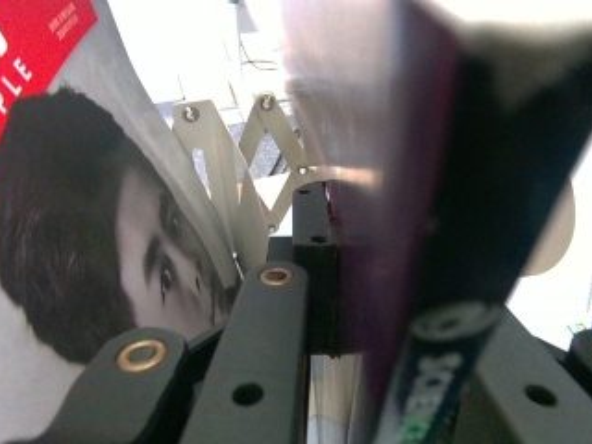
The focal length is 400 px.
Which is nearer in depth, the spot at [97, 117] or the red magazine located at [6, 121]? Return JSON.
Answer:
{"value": "red magazine located at [6, 121]"}
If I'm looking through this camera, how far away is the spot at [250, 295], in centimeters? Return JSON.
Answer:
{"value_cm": 7.3}
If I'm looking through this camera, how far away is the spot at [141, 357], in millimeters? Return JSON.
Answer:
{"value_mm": 63}
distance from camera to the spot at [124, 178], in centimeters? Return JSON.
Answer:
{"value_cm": 16.7}
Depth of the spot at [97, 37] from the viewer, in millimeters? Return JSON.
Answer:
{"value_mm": 172}
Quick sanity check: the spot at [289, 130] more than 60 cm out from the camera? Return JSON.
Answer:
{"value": false}
